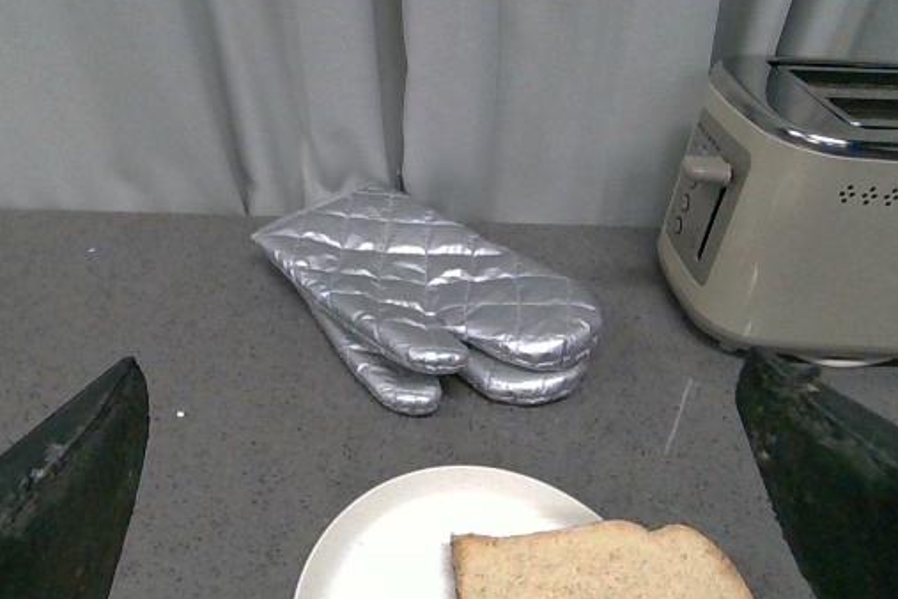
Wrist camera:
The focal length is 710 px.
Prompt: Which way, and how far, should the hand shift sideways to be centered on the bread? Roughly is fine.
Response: 11cm right.

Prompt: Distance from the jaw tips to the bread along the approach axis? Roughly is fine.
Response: Around 14cm.

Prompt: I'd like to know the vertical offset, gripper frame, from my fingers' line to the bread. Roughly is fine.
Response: 26cm down.

